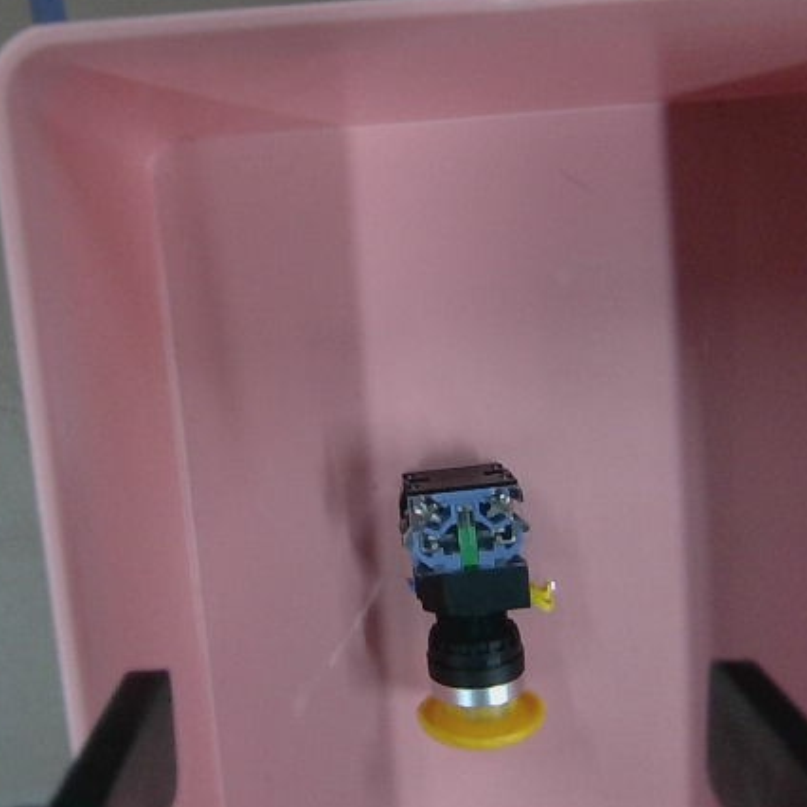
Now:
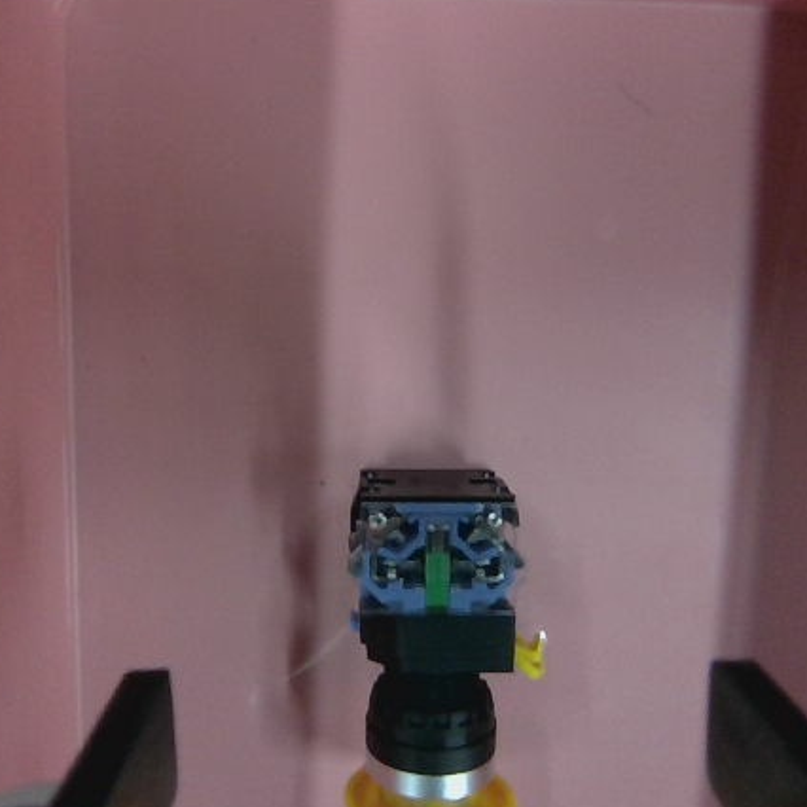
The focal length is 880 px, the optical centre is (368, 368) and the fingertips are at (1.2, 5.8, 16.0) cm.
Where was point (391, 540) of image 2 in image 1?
[431, 522]
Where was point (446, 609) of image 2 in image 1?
[477, 566]
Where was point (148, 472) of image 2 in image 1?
[244, 492]
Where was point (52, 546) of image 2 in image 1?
[179, 555]
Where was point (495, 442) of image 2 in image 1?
[500, 443]
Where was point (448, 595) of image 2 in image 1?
[477, 556]
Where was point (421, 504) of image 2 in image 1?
[450, 493]
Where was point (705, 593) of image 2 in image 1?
[671, 539]
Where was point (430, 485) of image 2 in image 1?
[455, 479]
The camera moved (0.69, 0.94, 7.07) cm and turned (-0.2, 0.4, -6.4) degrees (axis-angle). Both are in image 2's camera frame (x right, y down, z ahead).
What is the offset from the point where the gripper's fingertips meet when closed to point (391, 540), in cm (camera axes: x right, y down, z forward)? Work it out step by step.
Same point in image 1: (431, 522)
Lens distortion: small, but the point shifts too little to triangulate reliably
Depth ≈ 18.3 cm
Right of the camera = (x − centre x) × depth / focal length = (391 − 368) × 18.3 / 880 = 0.5 cm
Down from the camera = (y − centre y) × depth / focal length = (540 − 368) × 18.3 / 880 = 3.6 cm
Offset = (right, down, depth) − fingertips = (0.5, 3.6, 18.3) − (1.2, 5.8, 16.0) = (-0.7, -2.2, 2.3) cm
If I closed now, would that point be between the fingertips? no
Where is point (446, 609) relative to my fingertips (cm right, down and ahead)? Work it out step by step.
Same point in image 1: (477, 566)
Lens distortion: small
Without the rotation = (477, 566) rotated by (0.2, -0.4, 6.4) degrees = (448, 573)
Disparity in y = 573 − 609 = -36 px
Pixels from centre = 573 − 368 = 205 px
Depth = (focal length × move down − pixels from centre × move ahead) / disparity = (880 × 0.94 − 205 × 7.07) / (-36) = (827.2 − 1449.35) / (-36) = -622.15 / (-36) = 17.3 cm
Right of the camera = (x − centre x) × depth / focal length = (446 − 368) × 17.3 / 880 = 1.5 cm
Down from the camera = (y − centre y) × depth / focal length = (609 − 368) × 17.3 / 880 = 4.7 cm
Offset = (right, down, depth) − fingertips = (1.5, 4.7, 17.3) − (1.2, 5.8, 16.0) = (0.3, -1.1, 1.3) cm
If I closed now, would that point be between the fingertips? maybe
